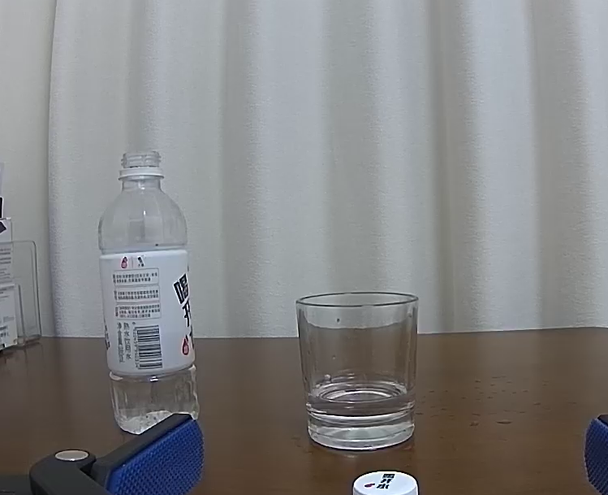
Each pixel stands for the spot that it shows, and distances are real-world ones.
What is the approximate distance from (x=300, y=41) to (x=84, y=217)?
1.177 ft

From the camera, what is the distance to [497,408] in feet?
1.274

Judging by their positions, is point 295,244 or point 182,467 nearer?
point 182,467

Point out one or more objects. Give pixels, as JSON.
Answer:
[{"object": "short clear drinking glass", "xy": [358, 371]}]

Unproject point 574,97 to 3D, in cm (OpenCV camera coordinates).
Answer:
(32.8, -19.0, 68.2)

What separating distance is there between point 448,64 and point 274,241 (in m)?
0.310

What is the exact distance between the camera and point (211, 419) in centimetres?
40.3

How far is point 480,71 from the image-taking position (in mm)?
701

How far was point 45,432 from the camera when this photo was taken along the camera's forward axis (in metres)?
0.375

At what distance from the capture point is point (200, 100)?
76.6 centimetres

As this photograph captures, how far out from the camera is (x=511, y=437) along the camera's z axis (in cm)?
33.0

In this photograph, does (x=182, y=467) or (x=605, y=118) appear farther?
(x=605, y=118)

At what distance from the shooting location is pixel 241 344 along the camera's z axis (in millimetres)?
669

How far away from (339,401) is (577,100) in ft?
1.774

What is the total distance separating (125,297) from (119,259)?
23 millimetres

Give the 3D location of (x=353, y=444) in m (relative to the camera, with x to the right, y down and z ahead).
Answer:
(0.026, 0.111, 0.330)

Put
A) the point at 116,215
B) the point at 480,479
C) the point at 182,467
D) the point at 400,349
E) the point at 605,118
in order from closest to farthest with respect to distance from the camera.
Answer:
the point at 182,467
the point at 480,479
the point at 400,349
the point at 116,215
the point at 605,118

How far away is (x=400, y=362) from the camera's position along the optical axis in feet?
1.109
